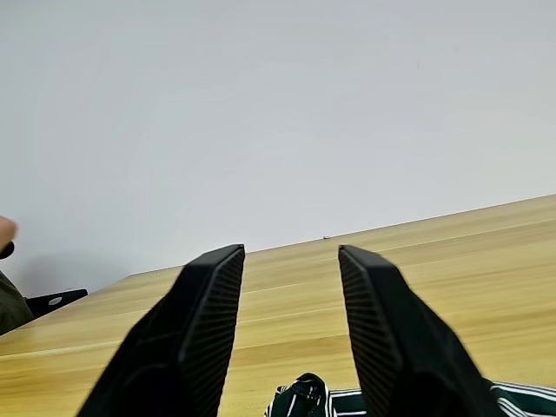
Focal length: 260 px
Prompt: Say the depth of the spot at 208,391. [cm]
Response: 6.4 cm.

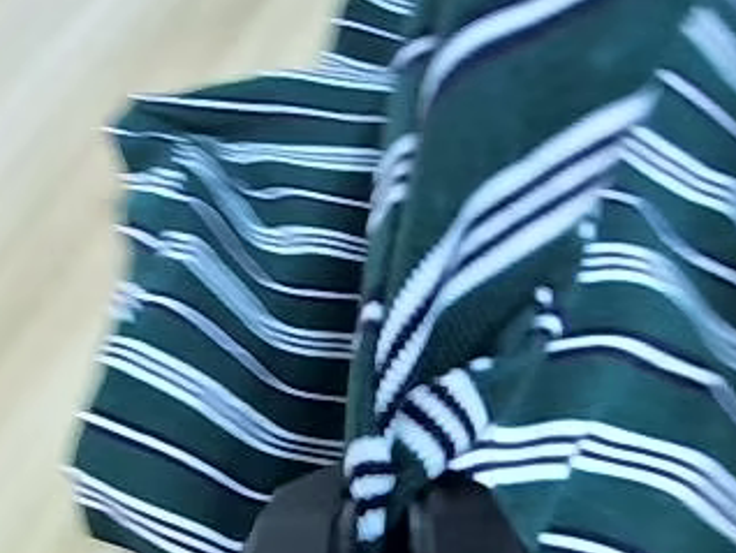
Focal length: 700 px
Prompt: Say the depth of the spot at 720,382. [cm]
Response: 17.7 cm.

